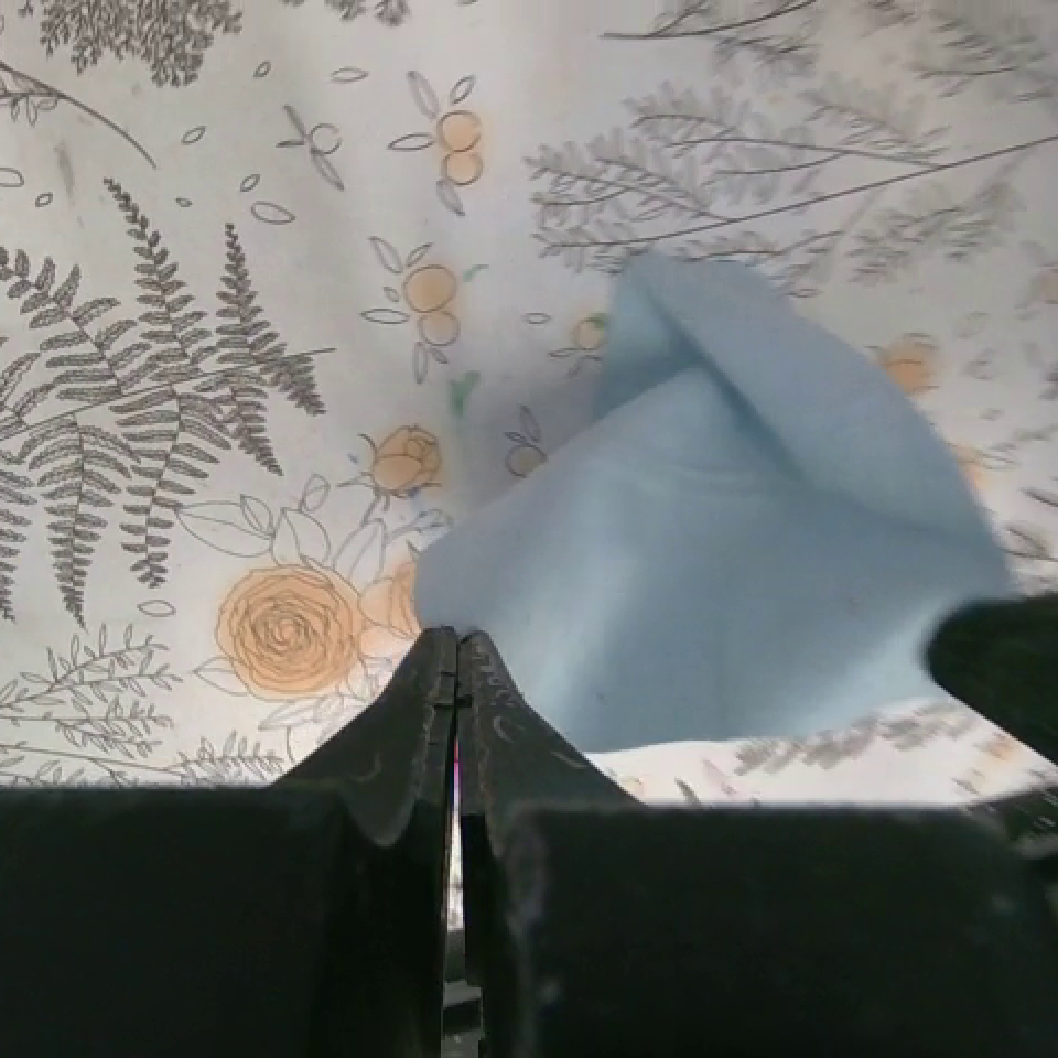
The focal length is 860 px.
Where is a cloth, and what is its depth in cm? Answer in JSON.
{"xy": [750, 552], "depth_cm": 17.9}
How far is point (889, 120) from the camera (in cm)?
21.5
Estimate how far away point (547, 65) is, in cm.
20.1
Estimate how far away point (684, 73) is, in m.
0.20
